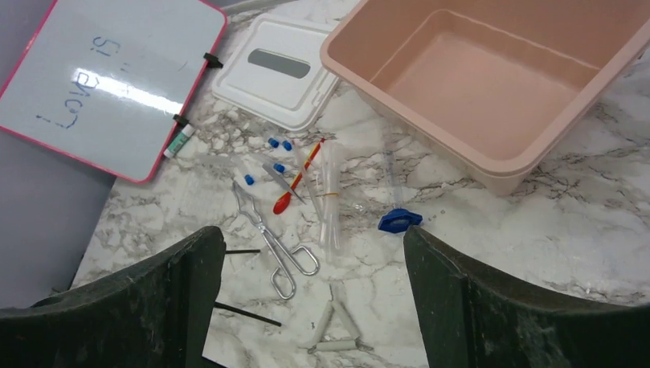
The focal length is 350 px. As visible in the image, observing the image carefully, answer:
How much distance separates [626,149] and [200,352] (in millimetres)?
475

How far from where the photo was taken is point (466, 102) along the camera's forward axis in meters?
0.485

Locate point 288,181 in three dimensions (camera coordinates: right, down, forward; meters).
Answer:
(-0.060, -0.005, 0.579)

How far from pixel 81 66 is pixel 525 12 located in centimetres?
77.1

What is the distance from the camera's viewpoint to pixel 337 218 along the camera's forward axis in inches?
19.77

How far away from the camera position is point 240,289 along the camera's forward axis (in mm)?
545

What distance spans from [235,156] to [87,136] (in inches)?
12.06

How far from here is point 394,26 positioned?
49.2cm

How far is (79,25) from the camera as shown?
0.687 metres

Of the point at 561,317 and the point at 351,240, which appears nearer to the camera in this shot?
the point at 561,317

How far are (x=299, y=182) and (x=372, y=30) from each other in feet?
0.821

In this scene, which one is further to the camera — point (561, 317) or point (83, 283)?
point (83, 283)

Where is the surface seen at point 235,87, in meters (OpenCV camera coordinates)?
(-0.181, -0.196, 0.707)

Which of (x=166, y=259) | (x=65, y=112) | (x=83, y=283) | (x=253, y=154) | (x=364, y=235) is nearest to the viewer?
(x=166, y=259)

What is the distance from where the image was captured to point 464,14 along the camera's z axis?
49.3 centimetres

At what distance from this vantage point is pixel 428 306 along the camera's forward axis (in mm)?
114

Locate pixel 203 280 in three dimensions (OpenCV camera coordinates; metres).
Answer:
(-0.043, 0.034, 0.124)

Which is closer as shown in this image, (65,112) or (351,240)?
(351,240)

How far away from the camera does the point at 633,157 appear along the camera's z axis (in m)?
0.381

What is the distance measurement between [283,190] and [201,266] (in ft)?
1.496

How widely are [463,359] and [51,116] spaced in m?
0.830

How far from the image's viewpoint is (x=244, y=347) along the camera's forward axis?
507 mm

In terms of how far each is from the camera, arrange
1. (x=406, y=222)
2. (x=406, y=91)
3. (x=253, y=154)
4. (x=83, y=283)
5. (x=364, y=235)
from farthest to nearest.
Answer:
(x=83, y=283) → (x=253, y=154) → (x=406, y=91) → (x=364, y=235) → (x=406, y=222)
